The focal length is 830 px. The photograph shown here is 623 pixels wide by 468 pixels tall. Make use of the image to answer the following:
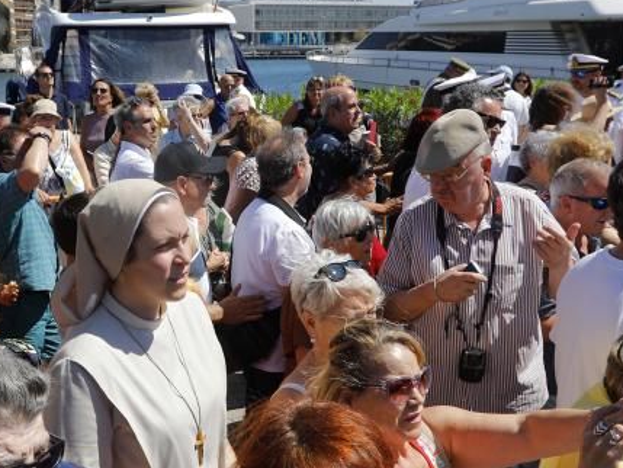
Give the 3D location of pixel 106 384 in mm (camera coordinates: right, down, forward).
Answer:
(-503, 368, 1980)

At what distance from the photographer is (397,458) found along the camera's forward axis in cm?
177

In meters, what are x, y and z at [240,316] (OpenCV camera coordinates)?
(-0.33, 0.38, 3.80)

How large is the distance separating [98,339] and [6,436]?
62cm

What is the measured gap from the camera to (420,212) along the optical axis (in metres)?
3.51

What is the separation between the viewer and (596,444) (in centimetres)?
195

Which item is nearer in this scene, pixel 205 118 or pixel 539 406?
pixel 539 406

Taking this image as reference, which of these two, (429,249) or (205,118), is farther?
(205,118)

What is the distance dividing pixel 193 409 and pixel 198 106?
274 inches

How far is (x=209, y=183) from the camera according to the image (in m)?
4.29

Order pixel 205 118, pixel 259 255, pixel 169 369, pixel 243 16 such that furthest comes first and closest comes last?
1. pixel 243 16
2. pixel 205 118
3. pixel 259 255
4. pixel 169 369

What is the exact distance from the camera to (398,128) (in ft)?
43.8

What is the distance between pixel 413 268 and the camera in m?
3.46

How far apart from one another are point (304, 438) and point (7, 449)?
1.87 ft

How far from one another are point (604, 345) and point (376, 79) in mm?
27183

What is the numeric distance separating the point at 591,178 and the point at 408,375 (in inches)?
80.4

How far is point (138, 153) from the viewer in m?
5.91

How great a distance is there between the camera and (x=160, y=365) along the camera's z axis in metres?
2.15

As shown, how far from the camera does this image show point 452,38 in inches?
1103

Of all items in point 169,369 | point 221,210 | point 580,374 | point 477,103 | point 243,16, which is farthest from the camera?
point 243,16

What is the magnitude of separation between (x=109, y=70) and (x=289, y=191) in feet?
28.3

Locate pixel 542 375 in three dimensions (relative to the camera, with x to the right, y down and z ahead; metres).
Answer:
(0.92, 0.57, 3.43)

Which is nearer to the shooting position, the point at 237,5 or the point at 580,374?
the point at 580,374
